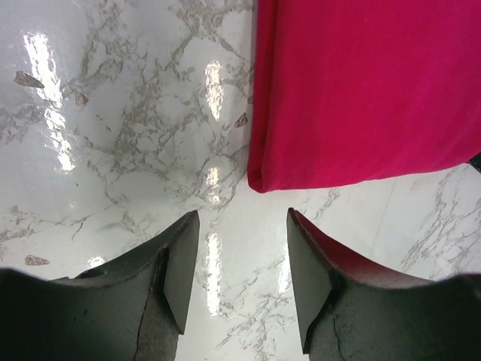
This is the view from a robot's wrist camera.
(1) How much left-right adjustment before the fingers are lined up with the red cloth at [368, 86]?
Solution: Right by 0.067 m
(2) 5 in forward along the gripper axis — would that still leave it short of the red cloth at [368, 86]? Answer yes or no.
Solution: No
